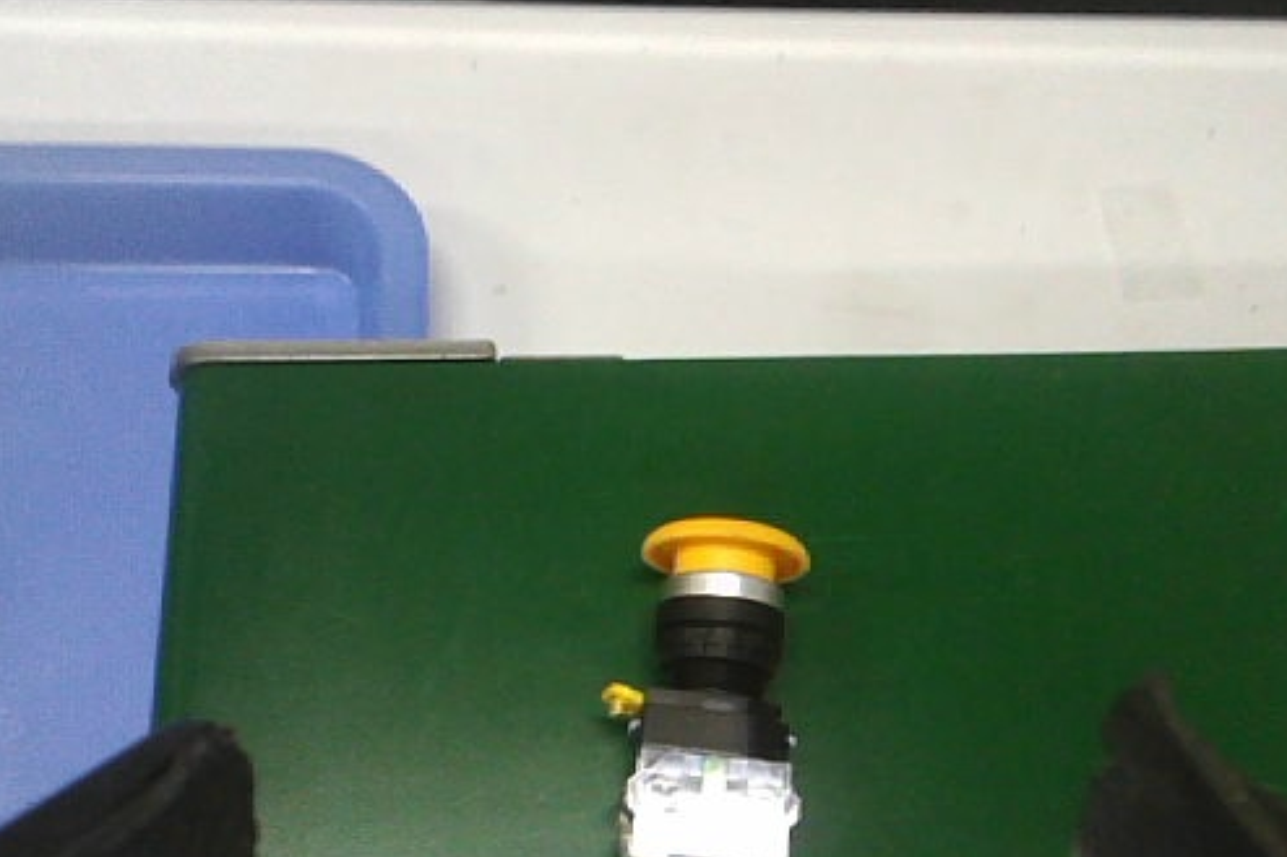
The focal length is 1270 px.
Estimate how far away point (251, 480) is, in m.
0.309
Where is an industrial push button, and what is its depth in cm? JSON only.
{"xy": [712, 803], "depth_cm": 27.7}
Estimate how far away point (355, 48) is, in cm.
44.3
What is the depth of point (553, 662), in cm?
30.0
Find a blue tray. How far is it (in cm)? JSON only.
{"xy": [35, 282], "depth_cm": 39.5}
